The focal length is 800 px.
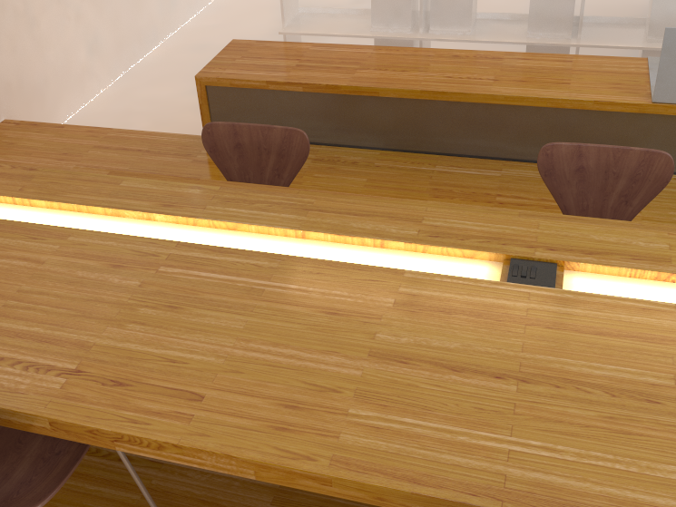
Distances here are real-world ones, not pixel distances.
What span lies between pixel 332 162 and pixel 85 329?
8.14ft

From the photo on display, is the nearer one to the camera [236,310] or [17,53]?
[236,310]

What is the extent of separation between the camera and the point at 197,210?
71.9 inches

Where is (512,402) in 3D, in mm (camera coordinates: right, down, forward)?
(277, 236, 1304)

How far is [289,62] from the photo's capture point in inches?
160

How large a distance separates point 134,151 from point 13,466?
2724 mm

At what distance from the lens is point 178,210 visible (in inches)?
72.0

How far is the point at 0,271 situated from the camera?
167 cm

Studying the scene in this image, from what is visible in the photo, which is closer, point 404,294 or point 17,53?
point 404,294

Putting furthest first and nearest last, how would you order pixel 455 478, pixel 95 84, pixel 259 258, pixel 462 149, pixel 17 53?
pixel 95 84
pixel 17 53
pixel 462 149
pixel 259 258
pixel 455 478

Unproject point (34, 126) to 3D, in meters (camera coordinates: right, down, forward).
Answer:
(-1.68, -0.70, 4.38)

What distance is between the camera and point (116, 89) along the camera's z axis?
5449 millimetres

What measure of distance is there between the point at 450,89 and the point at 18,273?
248cm

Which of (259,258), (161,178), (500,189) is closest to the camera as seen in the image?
(259,258)

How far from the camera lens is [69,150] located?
4123 millimetres

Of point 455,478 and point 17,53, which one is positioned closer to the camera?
point 455,478

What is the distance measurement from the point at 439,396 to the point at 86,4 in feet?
15.1

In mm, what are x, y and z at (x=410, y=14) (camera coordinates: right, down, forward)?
(433, -1429, 4763)

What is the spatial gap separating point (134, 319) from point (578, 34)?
375cm

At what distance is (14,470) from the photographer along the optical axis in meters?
1.53

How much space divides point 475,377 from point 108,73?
4738mm

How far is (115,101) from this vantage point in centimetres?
529

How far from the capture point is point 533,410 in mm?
1289
